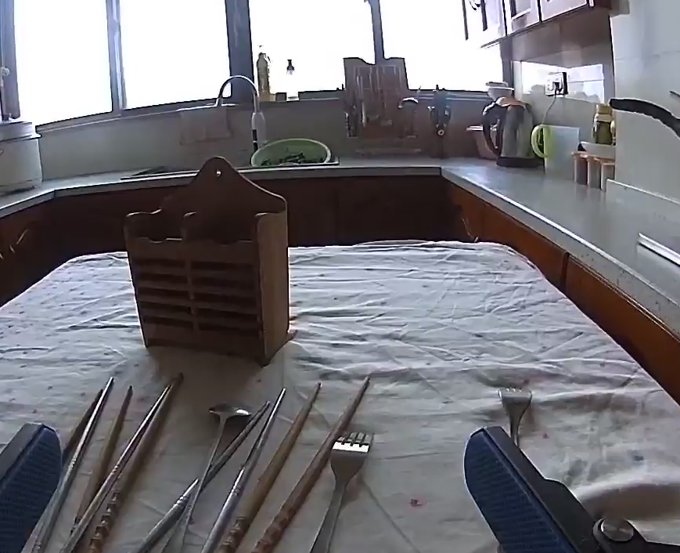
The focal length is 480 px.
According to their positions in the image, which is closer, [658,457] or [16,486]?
[16,486]

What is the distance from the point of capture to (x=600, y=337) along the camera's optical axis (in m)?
0.459

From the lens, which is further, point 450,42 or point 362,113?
point 450,42

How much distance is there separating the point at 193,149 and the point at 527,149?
1418 mm

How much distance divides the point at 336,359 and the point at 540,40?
1699 millimetres

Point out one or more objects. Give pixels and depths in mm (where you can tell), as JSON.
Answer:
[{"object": "kettle", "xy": [508, 132], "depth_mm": 1590}, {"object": "wooden slatted utensil holder", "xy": [210, 283], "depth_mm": 427}, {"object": "green basin", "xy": [291, 158]}, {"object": "cloth-covered table", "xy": [447, 315], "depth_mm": 535}, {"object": "spoon", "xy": [174, 551], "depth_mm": 223}]

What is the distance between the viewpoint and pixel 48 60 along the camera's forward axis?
6.849 ft

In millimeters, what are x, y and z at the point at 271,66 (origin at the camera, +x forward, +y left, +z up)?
(2015, 280, 948)

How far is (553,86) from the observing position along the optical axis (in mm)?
1728

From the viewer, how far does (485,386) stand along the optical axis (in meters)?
0.392

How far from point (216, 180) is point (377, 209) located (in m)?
1.179

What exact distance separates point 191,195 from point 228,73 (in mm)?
1968

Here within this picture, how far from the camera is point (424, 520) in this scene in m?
0.252

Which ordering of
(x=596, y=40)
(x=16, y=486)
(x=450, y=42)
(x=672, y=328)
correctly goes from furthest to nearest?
(x=450, y=42) > (x=596, y=40) > (x=672, y=328) > (x=16, y=486)

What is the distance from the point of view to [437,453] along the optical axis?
31.2 centimetres

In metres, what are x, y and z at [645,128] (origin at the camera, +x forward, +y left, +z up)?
(0.859, -0.677, 0.314)

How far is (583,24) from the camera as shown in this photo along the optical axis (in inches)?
44.01

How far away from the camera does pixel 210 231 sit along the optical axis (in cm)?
44.6
